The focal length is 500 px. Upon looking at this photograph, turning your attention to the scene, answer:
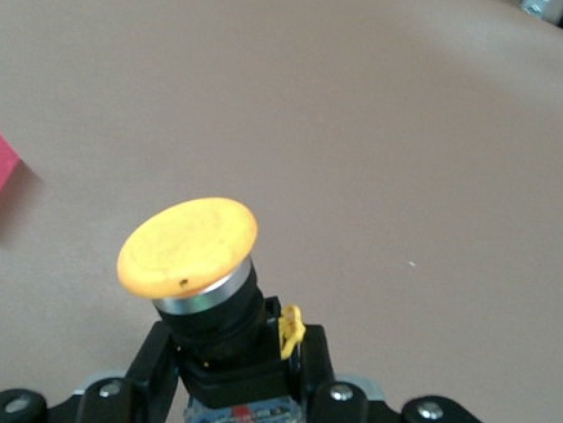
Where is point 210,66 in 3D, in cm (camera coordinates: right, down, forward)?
(-6.4, -13.1, 44.1)

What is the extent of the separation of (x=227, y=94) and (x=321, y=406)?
1.130ft

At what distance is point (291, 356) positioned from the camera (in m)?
0.137

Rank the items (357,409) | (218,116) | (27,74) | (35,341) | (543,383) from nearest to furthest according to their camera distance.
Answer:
(357,409)
(543,383)
(35,341)
(218,116)
(27,74)

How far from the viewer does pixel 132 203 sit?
0.375m

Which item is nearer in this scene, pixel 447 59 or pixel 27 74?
pixel 447 59

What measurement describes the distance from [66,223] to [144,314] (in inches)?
3.92

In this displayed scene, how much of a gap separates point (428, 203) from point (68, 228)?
0.262 meters

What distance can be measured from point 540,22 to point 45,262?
45.0cm

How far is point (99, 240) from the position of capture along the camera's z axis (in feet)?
1.183

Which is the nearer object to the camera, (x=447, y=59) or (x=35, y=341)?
(x=35, y=341)

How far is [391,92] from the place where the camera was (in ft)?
1.341

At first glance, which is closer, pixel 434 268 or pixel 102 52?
pixel 434 268

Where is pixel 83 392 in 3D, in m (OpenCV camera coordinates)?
(-0.049, 0.044, 0.123)

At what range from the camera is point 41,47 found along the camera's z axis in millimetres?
472

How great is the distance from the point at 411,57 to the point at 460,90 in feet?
0.175

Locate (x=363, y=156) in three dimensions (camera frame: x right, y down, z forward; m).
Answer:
(0.062, -0.042, 0.379)

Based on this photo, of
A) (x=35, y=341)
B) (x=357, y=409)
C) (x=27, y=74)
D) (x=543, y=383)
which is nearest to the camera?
(x=357, y=409)

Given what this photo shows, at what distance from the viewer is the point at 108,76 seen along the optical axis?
0.444 metres

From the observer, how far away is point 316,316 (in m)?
0.321

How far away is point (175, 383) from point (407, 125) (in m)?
0.292

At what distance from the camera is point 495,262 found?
1.083 feet

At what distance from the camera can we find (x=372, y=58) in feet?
1.407
